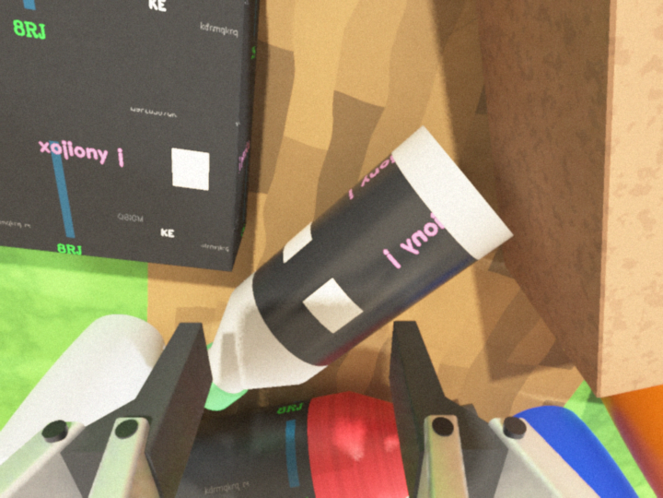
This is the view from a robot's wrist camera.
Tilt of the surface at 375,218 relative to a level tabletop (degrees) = 50
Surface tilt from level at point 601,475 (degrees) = 89
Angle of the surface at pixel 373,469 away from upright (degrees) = 43
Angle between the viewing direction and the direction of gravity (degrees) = 31
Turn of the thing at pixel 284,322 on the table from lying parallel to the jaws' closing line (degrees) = 43
